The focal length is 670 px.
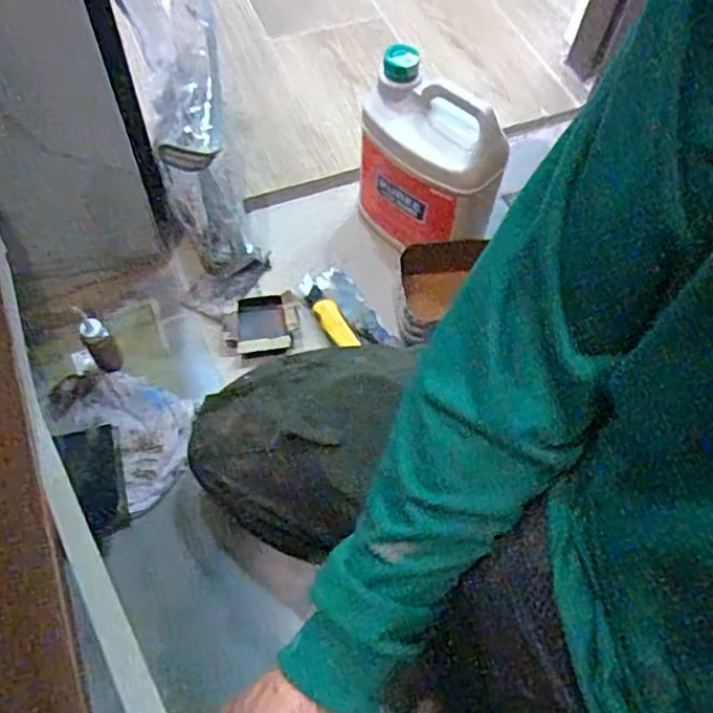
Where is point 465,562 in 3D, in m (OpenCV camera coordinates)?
(0.063, 0.120, 0.393)

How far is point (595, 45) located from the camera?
0.980 meters

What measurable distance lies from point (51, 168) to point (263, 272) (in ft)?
0.868

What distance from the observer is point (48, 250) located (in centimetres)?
79.5

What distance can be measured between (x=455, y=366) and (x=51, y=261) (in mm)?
608

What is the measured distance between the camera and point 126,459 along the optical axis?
2.383 feet

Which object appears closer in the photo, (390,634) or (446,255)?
(390,634)

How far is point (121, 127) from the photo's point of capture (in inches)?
29.16

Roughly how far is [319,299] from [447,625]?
19.06 inches

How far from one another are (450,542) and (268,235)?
574mm

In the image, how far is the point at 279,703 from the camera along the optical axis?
39.5 centimetres

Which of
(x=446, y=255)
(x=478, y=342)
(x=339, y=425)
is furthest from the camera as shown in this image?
(x=446, y=255)

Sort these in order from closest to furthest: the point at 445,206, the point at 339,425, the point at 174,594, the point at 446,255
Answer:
1. the point at 339,425
2. the point at 174,594
3. the point at 445,206
4. the point at 446,255

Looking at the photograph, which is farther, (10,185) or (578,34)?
(578,34)

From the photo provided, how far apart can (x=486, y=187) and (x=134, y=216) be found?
1.385ft

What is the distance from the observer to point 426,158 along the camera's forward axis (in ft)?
2.436

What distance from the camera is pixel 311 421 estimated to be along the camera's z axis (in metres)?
0.544

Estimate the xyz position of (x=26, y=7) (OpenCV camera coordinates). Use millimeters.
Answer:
(-279, -296, 569)

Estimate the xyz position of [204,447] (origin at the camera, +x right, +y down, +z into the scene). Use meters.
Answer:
(-0.146, 0.088, 0.655)

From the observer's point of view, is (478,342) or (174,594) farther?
(174,594)

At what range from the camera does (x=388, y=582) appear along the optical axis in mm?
396

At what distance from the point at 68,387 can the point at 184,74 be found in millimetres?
372

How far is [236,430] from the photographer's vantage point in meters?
0.612
